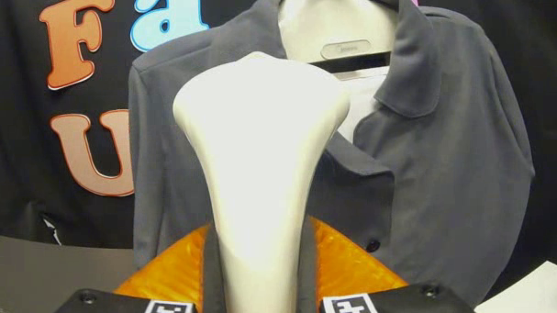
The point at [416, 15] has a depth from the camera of 8.5 in.
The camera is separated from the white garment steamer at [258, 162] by 4.8 in.
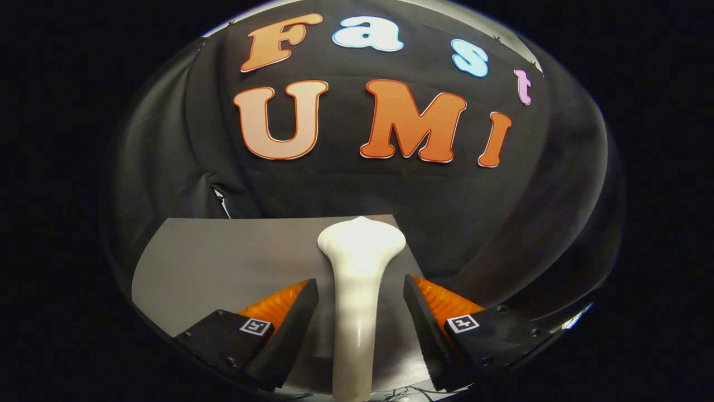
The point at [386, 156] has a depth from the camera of 24.8 in.
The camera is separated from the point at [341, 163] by 25.5 in.
